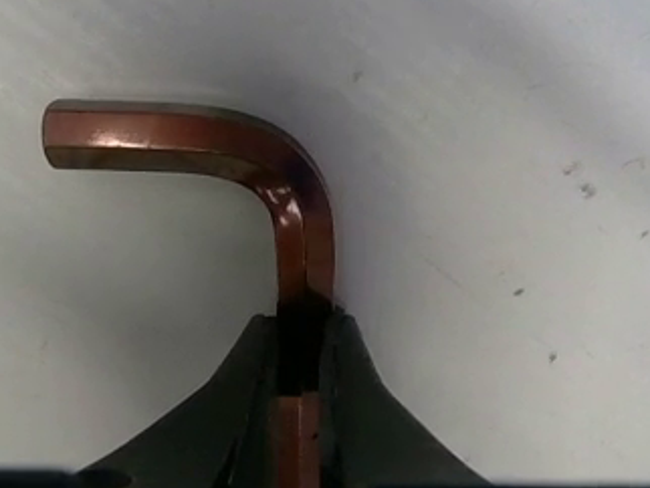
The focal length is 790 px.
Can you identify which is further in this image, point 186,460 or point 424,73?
point 424,73

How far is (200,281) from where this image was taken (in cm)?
14.5

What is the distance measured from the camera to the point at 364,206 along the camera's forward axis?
137 mm

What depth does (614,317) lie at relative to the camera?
14.7 cm

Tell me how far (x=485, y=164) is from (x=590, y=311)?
0.037 m

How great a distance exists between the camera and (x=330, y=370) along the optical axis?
0.114 meters

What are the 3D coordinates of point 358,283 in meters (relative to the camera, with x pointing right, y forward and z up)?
(0.006, 0.144, -0.007)

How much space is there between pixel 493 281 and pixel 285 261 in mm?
38

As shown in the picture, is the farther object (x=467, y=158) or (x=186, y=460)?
(x=467, y=158)

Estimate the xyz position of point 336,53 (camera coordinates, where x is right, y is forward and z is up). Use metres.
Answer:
(0.002, 0.125, 0.030)

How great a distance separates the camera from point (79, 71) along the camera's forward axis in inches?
5.02

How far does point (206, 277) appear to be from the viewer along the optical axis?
5.68 inches

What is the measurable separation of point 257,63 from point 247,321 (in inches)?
1.92

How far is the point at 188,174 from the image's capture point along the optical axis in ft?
0.444

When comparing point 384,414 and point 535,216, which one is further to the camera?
point 535,216

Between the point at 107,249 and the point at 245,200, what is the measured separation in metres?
0.027

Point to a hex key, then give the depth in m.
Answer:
(180,138), 0.127 m

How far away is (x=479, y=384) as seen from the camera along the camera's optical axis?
154mm
